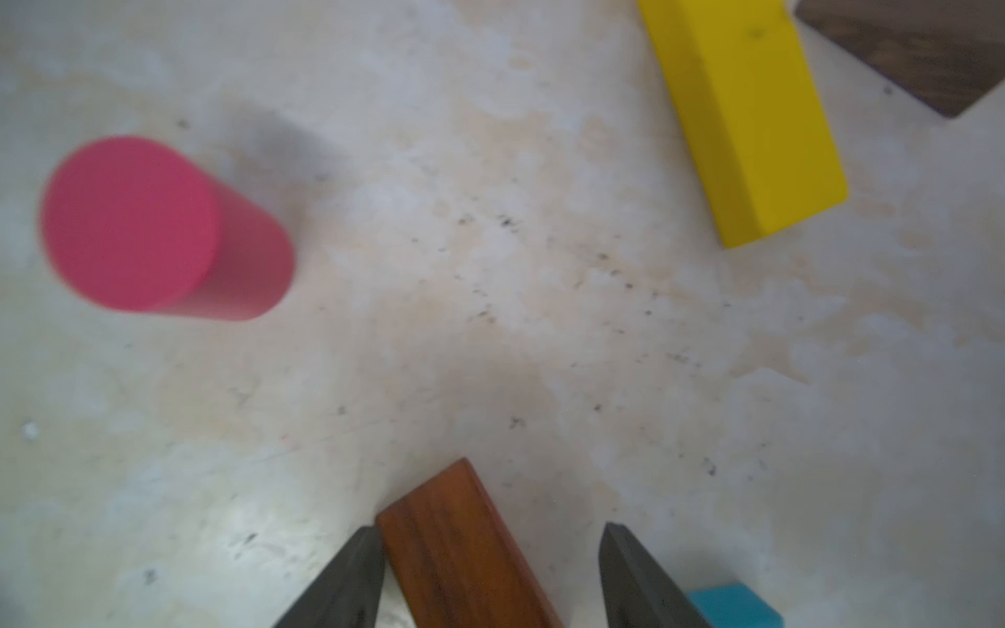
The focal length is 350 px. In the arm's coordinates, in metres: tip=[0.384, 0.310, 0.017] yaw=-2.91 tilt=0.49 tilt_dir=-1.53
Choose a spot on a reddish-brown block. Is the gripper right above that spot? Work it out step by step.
Reddish-brown block: pixel (434, 522)
Spot straight below the gripper: (496, 525)
Error right in the image ≈ -0.017 m
Error up in the image ≈ 0.008 m
Image right, in the arm's axes = (cos(yaw), sin(yaw)) = (cos(-2.91), sin(-2.91)) = (-0.973, -0.230)
Image up, in the arm's axes = (-sin(yaw), cos(yaw)) = (0.230, -0.973)
Move = error right * image right + error up * image up = -0.017 * (-0.973, -0.230) + 0.008 * (0.230, -0.973) = (0.018, -0.004) m
Goal = tip + move = (0.384, 0.310) + (0.018, -0.004) = (0.402, 0.306) m
Length of the move = sqrt(0.018^2 + (-0.004)^2) = 0.018 m
Lined up (within 0.02 m)? 0.018 < 0.02, so yes
